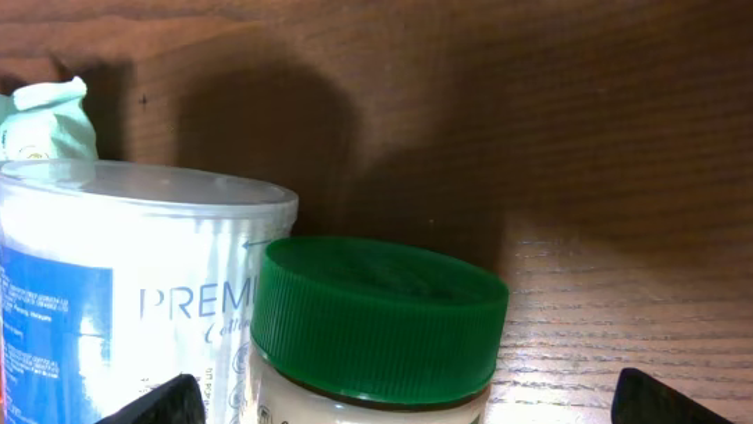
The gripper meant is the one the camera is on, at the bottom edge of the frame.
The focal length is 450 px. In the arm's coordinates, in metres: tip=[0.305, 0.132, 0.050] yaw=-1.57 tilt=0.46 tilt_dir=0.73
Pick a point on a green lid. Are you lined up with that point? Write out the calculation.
Green lid: at (378, 321)
Going straight down, the gripper lands at: (399, 413)
Offset right in the picture ~ -0.004 m
Offset up in the picture ~ 0.020 m
Picture right, in the arm's axes = (cos(yaw), sin(yaw)) = (cos(-1.57), sin(-1.57)) = (0.001, -1.000)
Picture up, in the arm's axes = (-sin(yaw), cos(yaw)) = (1.000, 0.001)
Move = offset right * picture right + offset up * picture up = -0.004 * (0.001, -1.000) + 0.020 * (1.000, 0.001) = (0.020, 0.004) m
Target = tip + move = (0.305, 0.132) + (0.020, 0.004) = (0.325, 0.136) m
Length of the move = sqrt(0.020**2 + 0.004**2) = 0.02040 m
Lined up (within 0.02 m)? 0.02040 >= 0.02, so no
